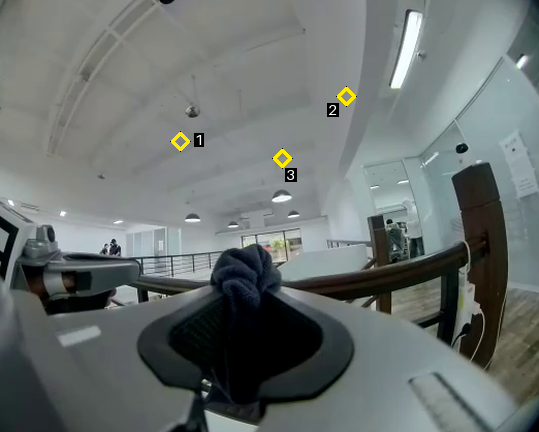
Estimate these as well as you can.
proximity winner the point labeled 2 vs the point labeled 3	The point labeled 2
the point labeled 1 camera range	2.98 metres
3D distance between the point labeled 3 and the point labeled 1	2.77 metres
